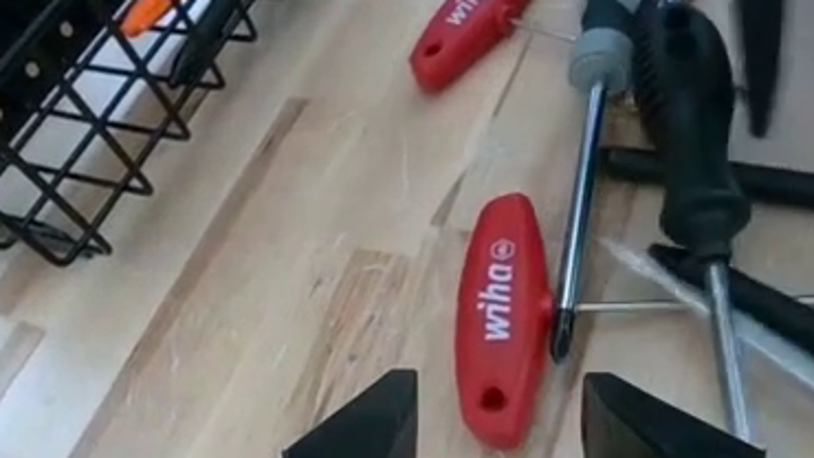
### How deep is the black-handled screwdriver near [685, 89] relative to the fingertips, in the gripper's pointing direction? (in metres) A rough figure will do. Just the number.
0.11

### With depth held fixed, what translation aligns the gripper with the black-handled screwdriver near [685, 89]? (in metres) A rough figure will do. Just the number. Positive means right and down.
0.06, -0.04

